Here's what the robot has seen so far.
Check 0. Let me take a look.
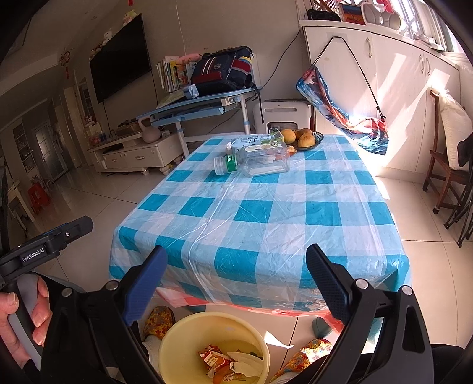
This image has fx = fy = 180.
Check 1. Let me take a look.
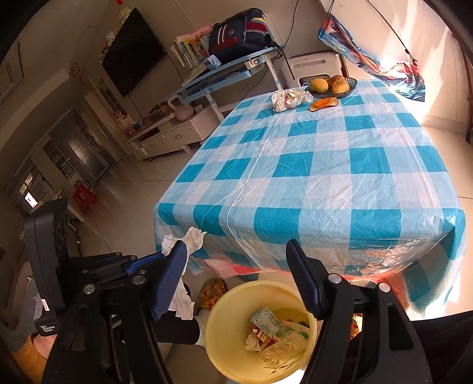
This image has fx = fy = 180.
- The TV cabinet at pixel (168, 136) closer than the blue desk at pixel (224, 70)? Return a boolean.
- false
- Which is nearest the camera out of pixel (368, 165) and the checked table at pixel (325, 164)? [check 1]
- Looks like pixel (368, 165).
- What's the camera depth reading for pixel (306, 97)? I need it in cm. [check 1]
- About 35.7 centimeters from the camera.
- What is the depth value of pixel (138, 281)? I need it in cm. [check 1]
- It's about 7.1 centimeters away.
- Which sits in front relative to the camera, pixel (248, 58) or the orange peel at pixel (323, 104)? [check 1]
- Going with the orange peel at pixel (323, 104).
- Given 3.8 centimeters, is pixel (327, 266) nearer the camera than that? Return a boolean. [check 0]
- false
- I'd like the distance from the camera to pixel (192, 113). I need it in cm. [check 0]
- I'd estimate 96.3 centimeters.
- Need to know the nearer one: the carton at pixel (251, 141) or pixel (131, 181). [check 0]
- The carton at pixel (251, 141) is in front.
